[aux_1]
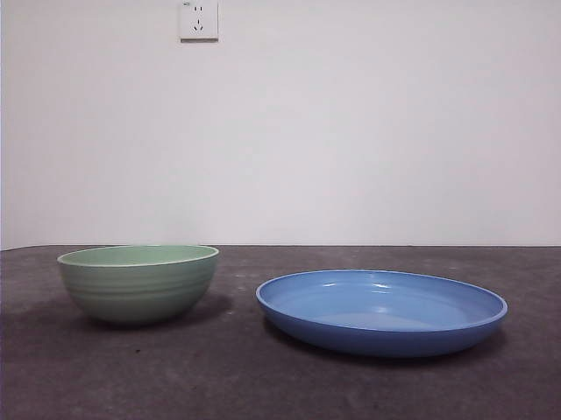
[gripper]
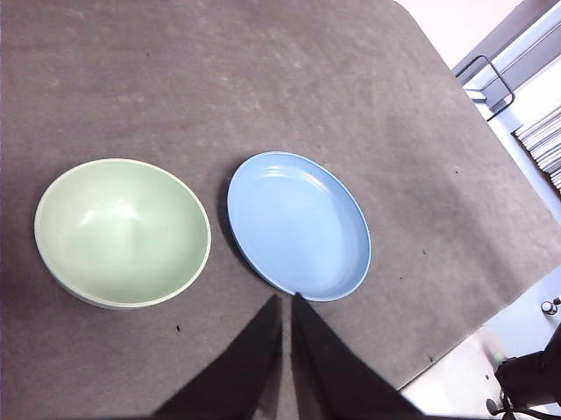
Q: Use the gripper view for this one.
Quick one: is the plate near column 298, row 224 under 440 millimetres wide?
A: yes
